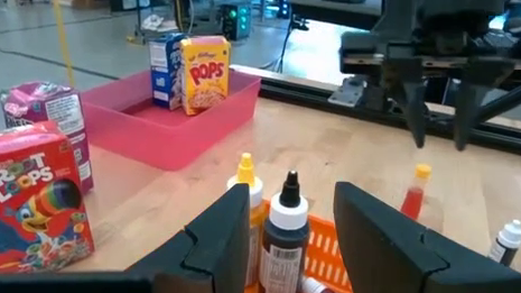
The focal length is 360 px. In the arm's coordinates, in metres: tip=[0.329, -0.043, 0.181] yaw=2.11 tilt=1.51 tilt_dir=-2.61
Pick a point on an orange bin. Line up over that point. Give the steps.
Orange bin: pixel (328, 275)
Spot straight below the gripper: below the image
Error right in the image ≈ 0.072 m
Error up in the image ≈ 0.143 m
Image right, in the arm's axes = (cos(yaw), sin(yaw)) = (cos(2.11), sin(2.11)) = (-0.513, 0.858)
Image up, in the arm's axes = (-sin(yaw), cos(yaw)) = (-0.858, -0.513)
Move = error right × image right + error up × image up = 0.072 × (-0.513, 0.858) + 0.143 × (-0.858, -0.513) = (-0.160, -0.012) m
Target = tip + move = (0.329, -0.043) + (-0.160, -0.012) = (0.169, -0.055) m
Distance to move = √((-0.160)² + (-0.012)²) = 0.160 m
Lined up before moving (within 0.02 m)? 0.160 ≥ 0.02, so no
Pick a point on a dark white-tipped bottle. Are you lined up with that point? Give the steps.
Dark white-tipped bottle: pixel (505, 246)
Spot straight below the gripper: below the image
Error right in the image ≈ 0.245 m
Error up in the image ≈ 0.178 m
Image right, in the arm's axes = (cos(yaw), sin(yaw)) = (cos(2.11), sin(2.11)) = (-0.513, 0.858)
Image up, in the arm's axes = (-sin(yaw), cos(yaw)) = (-0.858, -0.513)
Move = error right × image right + error up × image up = 0.245 × (-0.513, 0.858) + 0.178 × (-0.858, -0.513) = (-0.278, 0.119) m
Target = tip + move = (0.329, -0.043) + (-0.278, 0.119) = (0.051, 0.076) m
Distance to move = √((-0.278)² + 0.119²) = 0.302 m
Lined up (within 0.02 m)? 0.302 ≥ 0.02, so no
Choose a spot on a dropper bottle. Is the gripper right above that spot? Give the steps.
Dropper bottle: pixel (247, 173)
Spot straight below the gripper: below the image
Error right in the image ≈ -0.009 m
Error up in the image ≈ 0.143 m
Image right, in the arm's axes = (cos(yaw), sin(yaw)) = (cos(2.11), sin(2.11)) = (-0.513, 0.858)
Image up, in the arm's axes = (-sin(yaw), cos(yaw)) = (-0.858, -0.513)
Move = error right × image right + error up × image up = -0.009 × (-0.513, 0.858) + 0.143 × (-0.858, -0.513) = (-0.118, -0.081) m
Target = tip + move = (0.329, -0.043) + (-0.118, -0.081) = (0.211, -0.124) m
Distance to move = √((-0.118)² + (-0.081)²) = 0.143 m
Lined up (within 0.02 m)? 0.143 ≥ 0.02, so no
